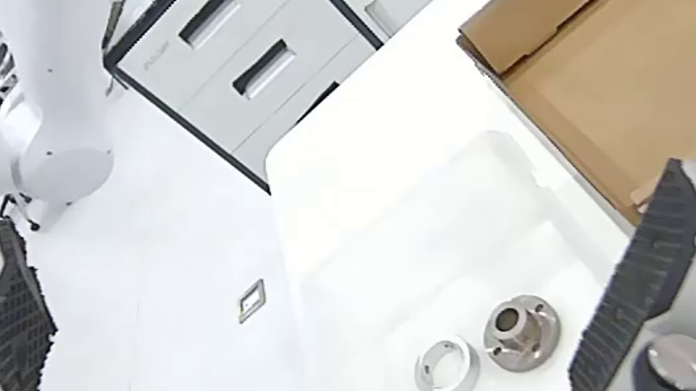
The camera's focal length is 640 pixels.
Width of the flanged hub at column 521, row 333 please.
Probably around 5.5 cm.
